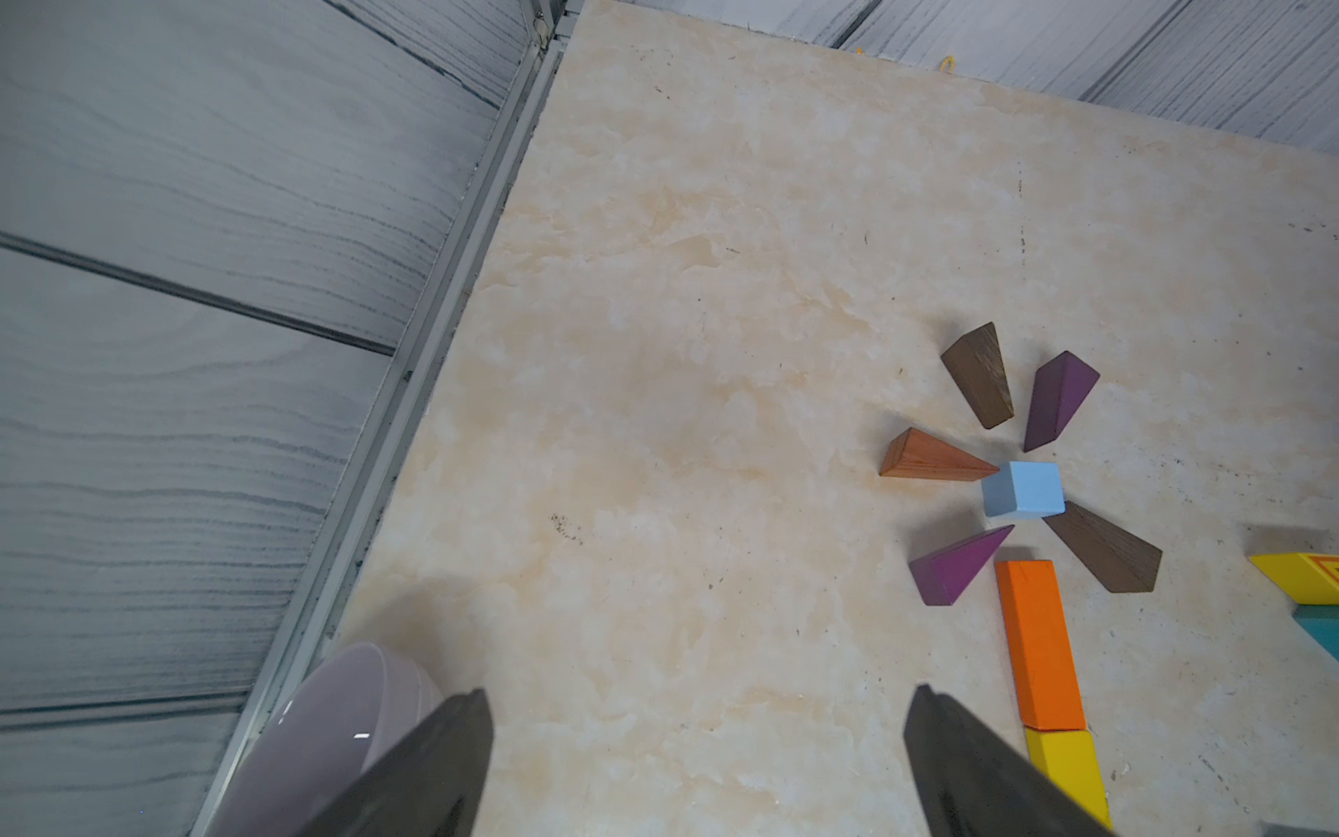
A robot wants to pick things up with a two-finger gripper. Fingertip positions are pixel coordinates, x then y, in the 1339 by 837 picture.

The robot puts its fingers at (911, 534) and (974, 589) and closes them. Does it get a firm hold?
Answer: Yes

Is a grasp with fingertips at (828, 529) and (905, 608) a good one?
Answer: No

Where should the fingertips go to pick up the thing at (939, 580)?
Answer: [[923, 530], [976, 585]]

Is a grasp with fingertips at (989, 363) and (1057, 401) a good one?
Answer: No

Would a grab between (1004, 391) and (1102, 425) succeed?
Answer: Yes

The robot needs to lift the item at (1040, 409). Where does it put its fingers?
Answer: [[1021, 399], [1079, 422]]

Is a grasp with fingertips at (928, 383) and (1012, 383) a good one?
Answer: Yes

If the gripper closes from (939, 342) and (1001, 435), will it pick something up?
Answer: Yes

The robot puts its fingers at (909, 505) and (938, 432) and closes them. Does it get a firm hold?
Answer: Yes

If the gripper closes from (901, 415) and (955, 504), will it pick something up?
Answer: Yes

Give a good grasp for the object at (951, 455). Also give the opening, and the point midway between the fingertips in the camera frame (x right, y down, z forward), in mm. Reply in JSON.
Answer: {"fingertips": [[928, 430], [931, 495]], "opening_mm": 42, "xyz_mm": [160, 11, 309]}

